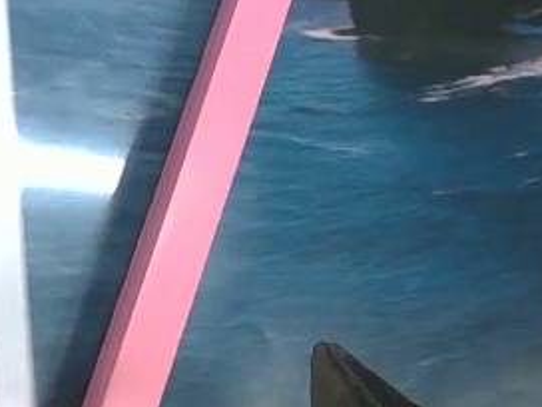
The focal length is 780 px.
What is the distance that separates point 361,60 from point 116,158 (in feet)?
0.331

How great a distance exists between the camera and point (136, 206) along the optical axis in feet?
0.859

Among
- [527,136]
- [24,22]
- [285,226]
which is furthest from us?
[527,136]

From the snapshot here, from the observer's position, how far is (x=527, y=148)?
0.989 feet

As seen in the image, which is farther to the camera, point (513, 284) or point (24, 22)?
point (513, 284)

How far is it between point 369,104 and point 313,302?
0.076m

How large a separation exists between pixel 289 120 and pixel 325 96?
18mm

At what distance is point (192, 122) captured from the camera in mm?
257

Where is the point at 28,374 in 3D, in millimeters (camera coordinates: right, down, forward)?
(-75, 53, 234)

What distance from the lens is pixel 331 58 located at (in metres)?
0.294

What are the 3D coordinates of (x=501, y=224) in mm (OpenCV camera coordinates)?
(82, 8, 291)

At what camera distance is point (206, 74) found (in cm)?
26.3

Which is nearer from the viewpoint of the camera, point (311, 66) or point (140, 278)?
point (140, 278)

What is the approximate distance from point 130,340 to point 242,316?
47 mm

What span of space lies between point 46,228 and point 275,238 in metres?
0.080

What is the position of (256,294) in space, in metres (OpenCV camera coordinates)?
(-0.006, 0.031, 0.269)

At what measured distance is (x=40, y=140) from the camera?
0.241 metres

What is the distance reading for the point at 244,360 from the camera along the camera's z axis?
272 mm

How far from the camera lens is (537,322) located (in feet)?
0.952

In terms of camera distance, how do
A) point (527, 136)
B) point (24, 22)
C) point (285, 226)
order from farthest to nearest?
point (527, 136)
point (285, 226)
point (24, 22)

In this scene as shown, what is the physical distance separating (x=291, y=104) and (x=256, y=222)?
4.5 cm

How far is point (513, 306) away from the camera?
0.287 m
